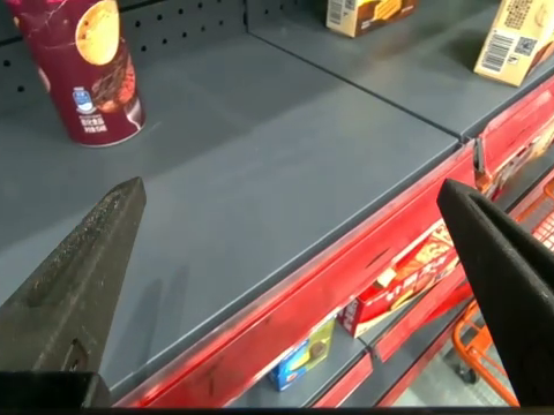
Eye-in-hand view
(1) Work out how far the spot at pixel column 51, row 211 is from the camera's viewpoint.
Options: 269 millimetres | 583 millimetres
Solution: 269 millimetres
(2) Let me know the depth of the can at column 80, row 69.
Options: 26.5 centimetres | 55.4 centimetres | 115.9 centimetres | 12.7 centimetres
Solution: 26.5 centimetres
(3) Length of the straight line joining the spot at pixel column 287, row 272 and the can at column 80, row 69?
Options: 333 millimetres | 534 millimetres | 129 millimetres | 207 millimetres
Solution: 207 millimetres
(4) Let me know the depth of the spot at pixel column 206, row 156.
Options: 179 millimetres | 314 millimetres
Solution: 314 millimetres
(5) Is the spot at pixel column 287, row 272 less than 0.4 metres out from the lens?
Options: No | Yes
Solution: Yes
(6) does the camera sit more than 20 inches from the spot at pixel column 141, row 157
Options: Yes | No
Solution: No
